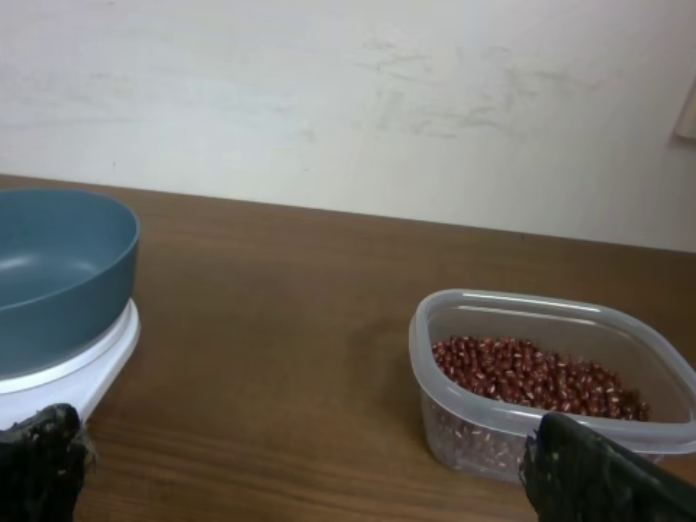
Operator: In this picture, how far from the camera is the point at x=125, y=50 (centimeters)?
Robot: Approx. 54.9 cm
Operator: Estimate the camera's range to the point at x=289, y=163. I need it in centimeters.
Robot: Approx. 60.4 cm
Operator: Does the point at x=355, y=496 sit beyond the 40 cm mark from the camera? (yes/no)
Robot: No
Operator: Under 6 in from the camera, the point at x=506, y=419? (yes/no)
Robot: No
